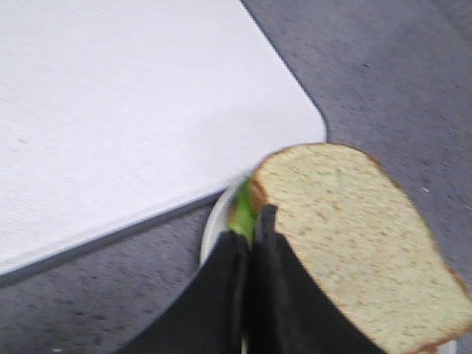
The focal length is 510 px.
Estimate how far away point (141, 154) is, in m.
0.345
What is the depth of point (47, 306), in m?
0.276
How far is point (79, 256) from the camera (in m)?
0.298
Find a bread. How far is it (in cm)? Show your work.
Position in the image: (362, 239)
Endpoints: (287, 149), (446, 341)
Size in the image = sqrt((446 - 287)^2 + (341 - 149)^2) = 249 px
Physical size ≈ 14.5 cm
Distance from the camera = focal length * physical size / size in the image = 510 * 14.5 / 249 = 29.7 cm
